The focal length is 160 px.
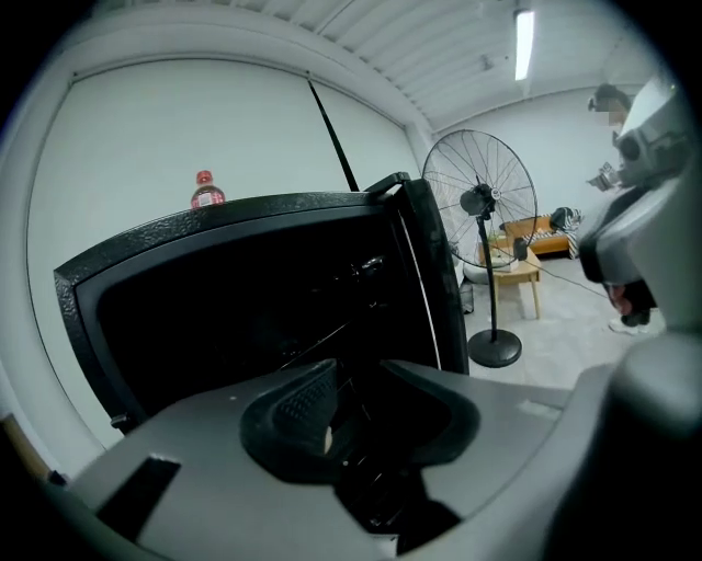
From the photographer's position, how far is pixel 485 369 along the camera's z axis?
856mm

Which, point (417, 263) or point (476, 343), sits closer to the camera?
point (417, 263)

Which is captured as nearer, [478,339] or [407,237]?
[407,237]

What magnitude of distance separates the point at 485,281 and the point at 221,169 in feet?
9.33

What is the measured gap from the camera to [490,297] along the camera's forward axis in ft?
2.96

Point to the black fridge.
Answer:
(236, 290)

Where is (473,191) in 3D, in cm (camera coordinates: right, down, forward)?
(66.3, -49.1, 72.7)

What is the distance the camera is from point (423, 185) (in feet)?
0.68

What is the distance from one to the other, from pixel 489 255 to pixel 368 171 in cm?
107.4

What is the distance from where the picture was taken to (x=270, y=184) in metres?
0.67

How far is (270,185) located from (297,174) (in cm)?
18.1

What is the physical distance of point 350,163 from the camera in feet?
3.44

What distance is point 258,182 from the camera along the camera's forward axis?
0.63 meters

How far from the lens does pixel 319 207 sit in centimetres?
15.9

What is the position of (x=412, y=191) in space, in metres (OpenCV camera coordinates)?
(0.084, -0.125, 0.207)

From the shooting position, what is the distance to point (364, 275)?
0.865 ft

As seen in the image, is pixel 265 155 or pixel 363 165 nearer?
pixel 265 155

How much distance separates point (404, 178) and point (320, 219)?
5.42 inches
